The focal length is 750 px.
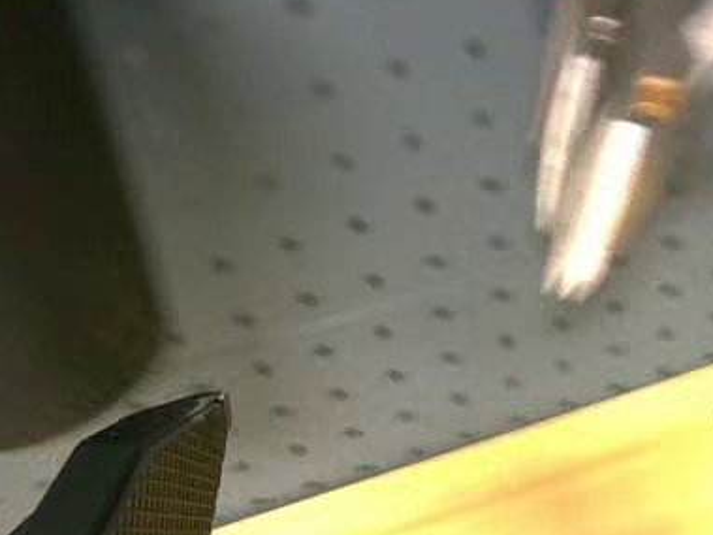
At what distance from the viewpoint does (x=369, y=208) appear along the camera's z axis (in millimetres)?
254

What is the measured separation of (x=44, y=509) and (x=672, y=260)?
0.882ft

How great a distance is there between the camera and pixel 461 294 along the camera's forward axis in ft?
0.921

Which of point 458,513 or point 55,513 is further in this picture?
point 458,513

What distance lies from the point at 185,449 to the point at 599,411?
27.3 cm

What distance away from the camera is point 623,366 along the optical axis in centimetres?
31.6

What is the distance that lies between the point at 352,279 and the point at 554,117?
90 mm

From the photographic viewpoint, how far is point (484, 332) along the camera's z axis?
29.3 centimetres

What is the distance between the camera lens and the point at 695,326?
1.016 feet

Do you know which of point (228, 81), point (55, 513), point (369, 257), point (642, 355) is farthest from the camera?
point (642, 355)

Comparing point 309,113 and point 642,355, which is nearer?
point 309,113

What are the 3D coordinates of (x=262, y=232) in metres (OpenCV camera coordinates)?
(-0.031, -0.011, 0.253)

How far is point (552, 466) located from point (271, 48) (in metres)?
0.202

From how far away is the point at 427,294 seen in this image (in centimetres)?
27.8

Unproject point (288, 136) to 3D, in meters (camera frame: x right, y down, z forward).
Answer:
(-0.020, -0.040, 0.236)

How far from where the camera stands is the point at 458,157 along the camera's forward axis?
0.812ft

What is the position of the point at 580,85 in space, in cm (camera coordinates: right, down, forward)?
(6.4, -5.2, 21.2)

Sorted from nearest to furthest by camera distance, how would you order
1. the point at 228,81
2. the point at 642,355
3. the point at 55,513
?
the point at 55,513 < the point at 228,81 < the point at 642,355

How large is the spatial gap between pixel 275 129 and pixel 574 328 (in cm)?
14.8

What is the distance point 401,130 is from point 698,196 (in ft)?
0.391

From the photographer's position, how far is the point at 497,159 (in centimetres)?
25.0

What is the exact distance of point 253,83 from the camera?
22.5cm

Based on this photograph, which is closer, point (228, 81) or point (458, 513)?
point (228, 81)
